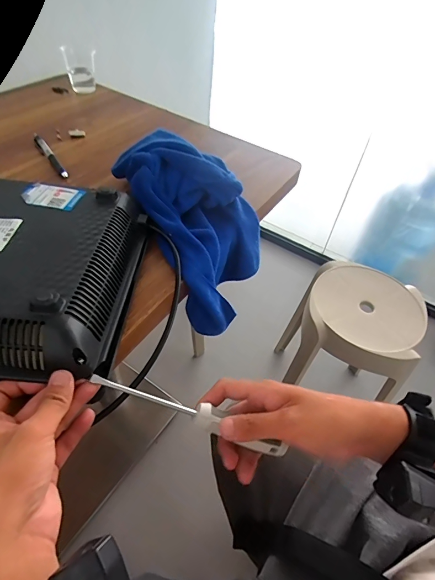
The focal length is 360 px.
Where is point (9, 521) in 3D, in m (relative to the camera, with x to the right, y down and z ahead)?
(-0.120, 0.134, 0.206)

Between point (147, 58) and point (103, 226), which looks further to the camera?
point (147, 58)

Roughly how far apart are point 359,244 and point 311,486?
115.2 centimetres

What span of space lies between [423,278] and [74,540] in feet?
4.636

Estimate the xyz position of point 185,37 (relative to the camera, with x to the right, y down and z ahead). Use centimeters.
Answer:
(-11.4, -88.6, 125.3)

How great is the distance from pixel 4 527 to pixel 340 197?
1.451m

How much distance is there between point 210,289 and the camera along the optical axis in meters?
0.444

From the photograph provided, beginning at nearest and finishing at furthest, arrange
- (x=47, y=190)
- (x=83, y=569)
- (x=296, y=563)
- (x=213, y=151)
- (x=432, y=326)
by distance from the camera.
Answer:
(x=83, y=569) → (x=296, y=563) → (x=47, y=190) → (x=213, y=151) → (x=432, y=326)

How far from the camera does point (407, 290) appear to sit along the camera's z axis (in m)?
0.838

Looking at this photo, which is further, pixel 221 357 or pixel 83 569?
pixel 221 357

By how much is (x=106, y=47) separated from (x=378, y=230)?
3.731ft

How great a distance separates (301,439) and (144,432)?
90.8cm

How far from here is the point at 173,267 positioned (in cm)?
43.3

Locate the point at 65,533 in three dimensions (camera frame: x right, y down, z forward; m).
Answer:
(-0.393, 0.632, 0.923)

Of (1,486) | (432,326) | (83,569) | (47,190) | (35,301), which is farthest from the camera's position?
(432,326)

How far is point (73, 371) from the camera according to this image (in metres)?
0.289

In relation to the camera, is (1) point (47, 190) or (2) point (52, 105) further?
(2) point (52, 105)

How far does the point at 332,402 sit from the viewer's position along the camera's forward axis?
296 millimetres

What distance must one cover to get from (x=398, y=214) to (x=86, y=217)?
47.33 inches

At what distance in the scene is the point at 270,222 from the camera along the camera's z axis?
1.627 meters

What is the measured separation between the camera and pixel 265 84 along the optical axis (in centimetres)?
130.8

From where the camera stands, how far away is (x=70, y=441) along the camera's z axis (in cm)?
29.1

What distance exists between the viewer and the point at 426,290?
1.373 m
